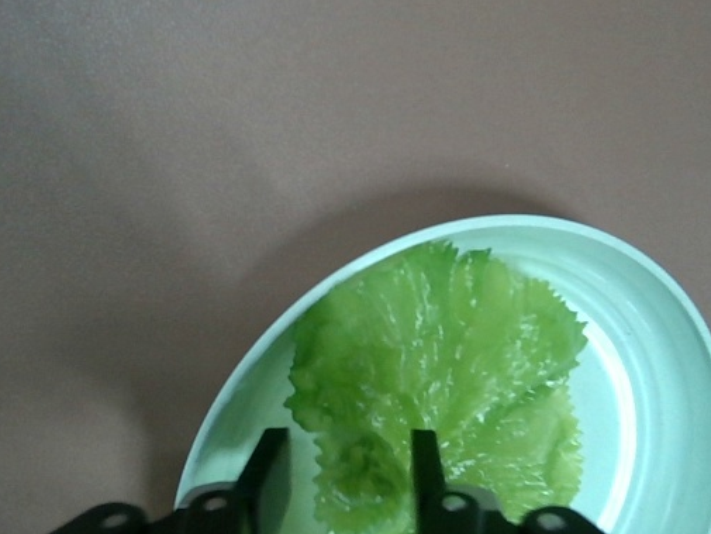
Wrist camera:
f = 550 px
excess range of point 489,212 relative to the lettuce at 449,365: 27 mm.
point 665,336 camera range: 184 mm.
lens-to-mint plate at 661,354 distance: 189 mm.
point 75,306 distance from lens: 156 mm.
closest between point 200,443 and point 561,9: Point 200,443.
